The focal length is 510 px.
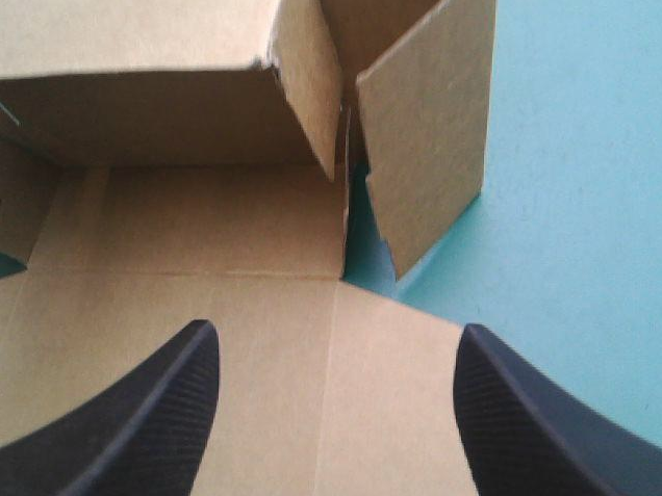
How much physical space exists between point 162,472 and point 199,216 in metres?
0.351

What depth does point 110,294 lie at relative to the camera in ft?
1.359

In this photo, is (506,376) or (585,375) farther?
(585,375)

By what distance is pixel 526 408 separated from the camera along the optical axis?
0.278ft

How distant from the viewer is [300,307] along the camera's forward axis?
14.88 inches

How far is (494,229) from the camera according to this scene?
371 mm

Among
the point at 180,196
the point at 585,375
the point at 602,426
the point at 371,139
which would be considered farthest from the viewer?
the point at 180,196

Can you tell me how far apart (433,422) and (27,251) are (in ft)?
1.179

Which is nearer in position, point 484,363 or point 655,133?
point 484,363

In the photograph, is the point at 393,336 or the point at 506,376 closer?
the point at 506,376

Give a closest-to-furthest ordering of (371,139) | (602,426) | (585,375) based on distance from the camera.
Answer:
1. (602,426)
2. (371,139)
3. (585,375)

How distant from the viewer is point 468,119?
0.303 m

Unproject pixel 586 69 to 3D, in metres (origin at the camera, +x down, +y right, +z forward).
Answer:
(-0.141, 0.201, 0.403)

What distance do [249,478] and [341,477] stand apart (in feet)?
0.199

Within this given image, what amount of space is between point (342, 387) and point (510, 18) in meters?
0.337

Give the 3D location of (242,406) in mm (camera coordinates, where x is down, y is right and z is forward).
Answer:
(108, -61, 360)

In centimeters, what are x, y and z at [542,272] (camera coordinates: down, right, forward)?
(1.7, 14.4, 35.2)

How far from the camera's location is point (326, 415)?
34.6 centimetres

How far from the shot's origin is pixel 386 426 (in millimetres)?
336

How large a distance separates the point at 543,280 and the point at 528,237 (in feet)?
0.106

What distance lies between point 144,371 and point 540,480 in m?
0.067

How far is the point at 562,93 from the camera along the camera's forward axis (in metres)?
0.400

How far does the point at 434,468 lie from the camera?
321mm
